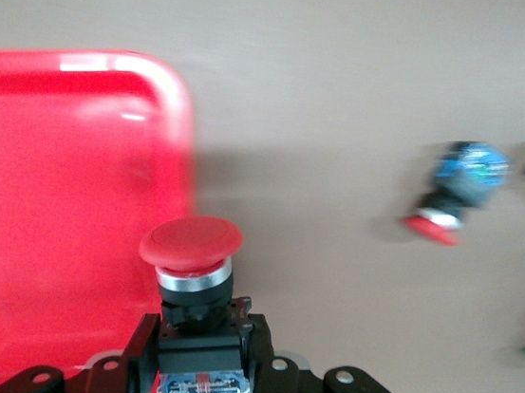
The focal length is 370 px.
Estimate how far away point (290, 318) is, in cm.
31.1
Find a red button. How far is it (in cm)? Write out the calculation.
Position in the image: (188, 244)
Opposite edges: (139, 252), (242, 237)
Apparent size = sqrt((242 - 139)**2 + (252 - 237)**2) = 104 px
True size ~ 4.0 cm
Depth = focal length * true size / apparent size = 370 * 4.0 / 104 = 14.2 cm
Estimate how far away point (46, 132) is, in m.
0.260
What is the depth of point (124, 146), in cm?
26.7
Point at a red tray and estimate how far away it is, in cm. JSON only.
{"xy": [55, 153], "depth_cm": 26.4}
